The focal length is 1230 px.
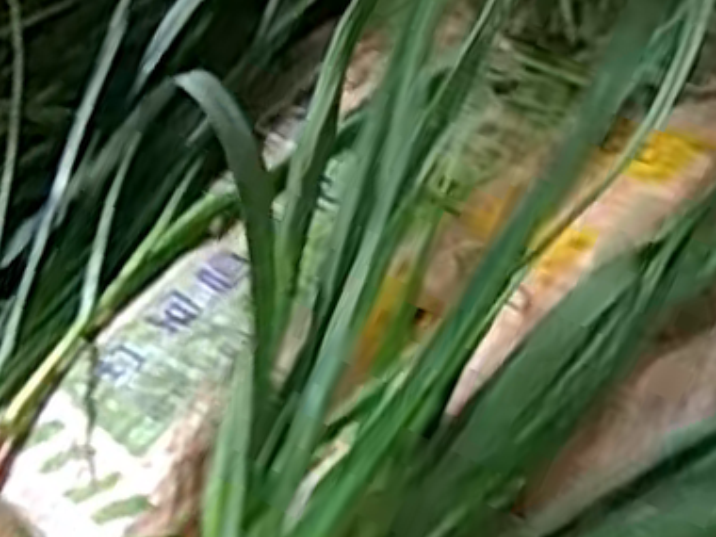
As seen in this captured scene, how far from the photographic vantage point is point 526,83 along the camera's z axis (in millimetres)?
817

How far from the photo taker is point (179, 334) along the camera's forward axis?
0.68 meters

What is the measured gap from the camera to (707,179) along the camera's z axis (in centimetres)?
73.2

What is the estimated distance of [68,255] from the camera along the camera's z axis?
71.7 cm

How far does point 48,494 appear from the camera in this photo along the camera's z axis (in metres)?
0.64
